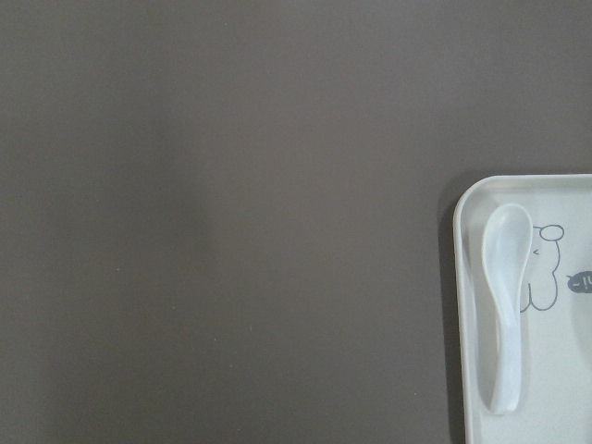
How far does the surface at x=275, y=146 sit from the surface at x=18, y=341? About 21.7 centimetres
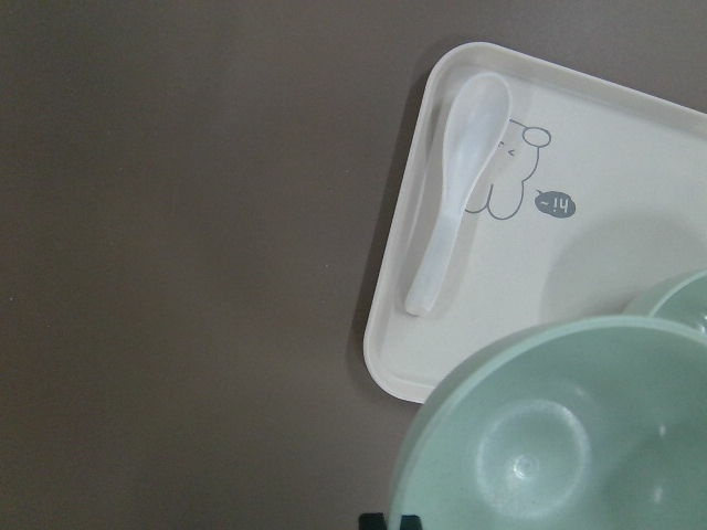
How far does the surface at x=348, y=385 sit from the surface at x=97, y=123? About 21.2 centimetres
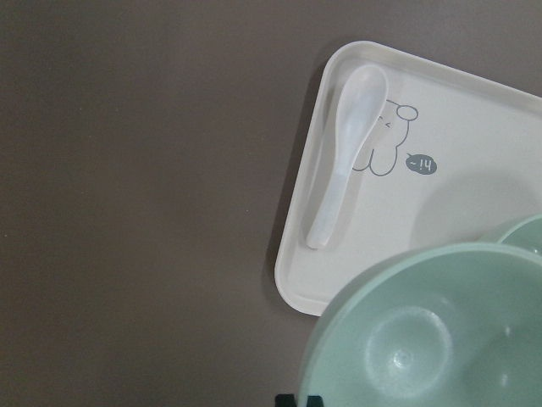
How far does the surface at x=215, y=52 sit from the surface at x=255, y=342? About 23.4 centimetres
